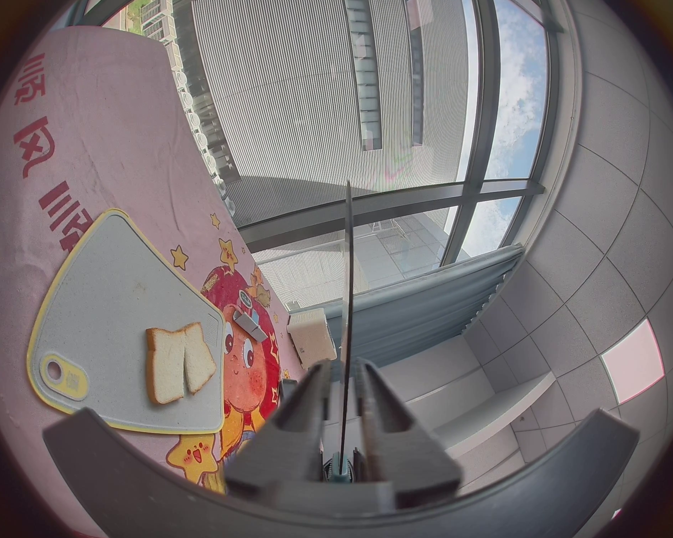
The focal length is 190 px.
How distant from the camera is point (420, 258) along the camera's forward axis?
138.6 centimetres

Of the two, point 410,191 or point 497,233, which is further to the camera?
point 497,233

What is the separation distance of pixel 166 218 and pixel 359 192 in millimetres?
886

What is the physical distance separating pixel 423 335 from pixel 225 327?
2282 millimetres

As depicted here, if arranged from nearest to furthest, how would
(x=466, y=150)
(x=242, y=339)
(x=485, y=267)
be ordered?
1. (x=242, y=339)
2. (x=466, y=150)
3. (x=485, y=267)

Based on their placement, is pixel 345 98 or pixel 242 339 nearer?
pixel 242 339

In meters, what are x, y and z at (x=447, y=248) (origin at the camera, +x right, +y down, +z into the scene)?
(0.892, -0.165, 1.369)

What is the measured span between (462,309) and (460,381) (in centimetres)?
150.2

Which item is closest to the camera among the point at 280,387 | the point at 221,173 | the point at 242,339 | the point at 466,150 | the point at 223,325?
the point at 223,325

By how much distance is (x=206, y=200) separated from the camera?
326 millimetres

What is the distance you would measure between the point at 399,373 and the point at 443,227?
235.2 cm

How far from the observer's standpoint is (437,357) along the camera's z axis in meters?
2.629

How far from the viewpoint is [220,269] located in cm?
34.5

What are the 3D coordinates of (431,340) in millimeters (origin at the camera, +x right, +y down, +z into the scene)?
(1337, 1020, 2374)

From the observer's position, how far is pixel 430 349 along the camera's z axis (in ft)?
8.945

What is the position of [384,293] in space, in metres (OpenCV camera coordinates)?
(0.320, 0.164, 1.228)

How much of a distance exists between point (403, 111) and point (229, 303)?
100.6 cm

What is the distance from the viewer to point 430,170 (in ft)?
2.995

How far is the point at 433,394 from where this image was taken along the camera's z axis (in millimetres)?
2308

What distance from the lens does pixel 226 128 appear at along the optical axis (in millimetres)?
594

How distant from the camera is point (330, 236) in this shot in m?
1.051

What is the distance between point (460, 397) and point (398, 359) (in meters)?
1.225

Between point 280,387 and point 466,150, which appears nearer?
point 280,387
